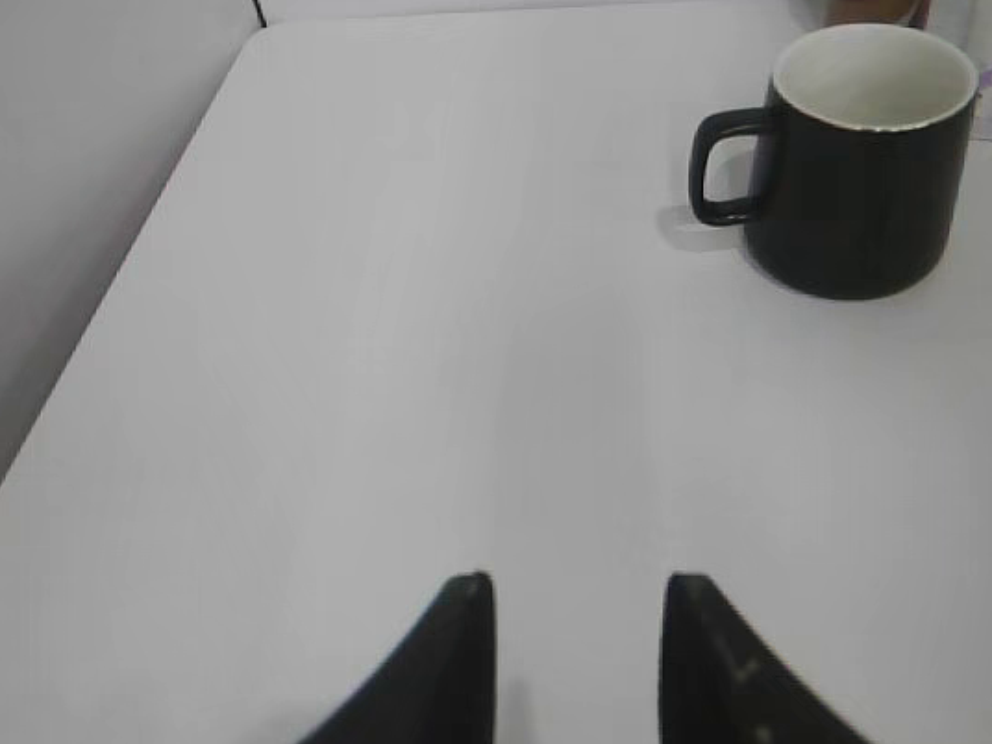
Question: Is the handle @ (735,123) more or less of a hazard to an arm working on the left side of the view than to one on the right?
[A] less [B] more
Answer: A

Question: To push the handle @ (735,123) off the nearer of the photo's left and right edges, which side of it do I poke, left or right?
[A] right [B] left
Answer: B

